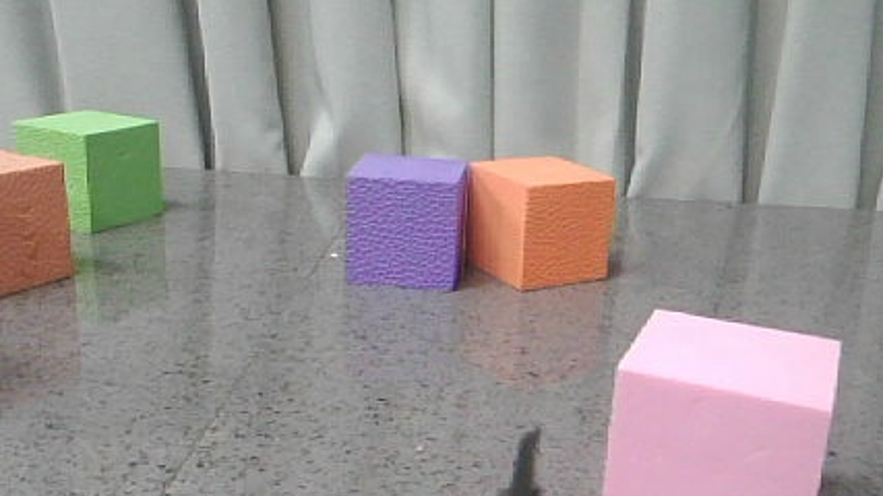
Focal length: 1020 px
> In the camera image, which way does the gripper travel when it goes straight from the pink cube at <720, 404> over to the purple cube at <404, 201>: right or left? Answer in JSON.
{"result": "left"}
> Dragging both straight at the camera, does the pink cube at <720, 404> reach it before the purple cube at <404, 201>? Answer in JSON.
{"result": "yes"}
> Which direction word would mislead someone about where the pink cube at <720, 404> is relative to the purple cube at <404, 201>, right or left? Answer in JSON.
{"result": "left"}
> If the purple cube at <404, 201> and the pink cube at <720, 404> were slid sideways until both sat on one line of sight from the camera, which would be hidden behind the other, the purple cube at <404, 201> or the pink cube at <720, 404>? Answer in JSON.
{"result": "the purple cube"}
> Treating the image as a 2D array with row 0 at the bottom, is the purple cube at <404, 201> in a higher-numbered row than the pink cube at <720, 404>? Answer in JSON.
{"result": "yes"}
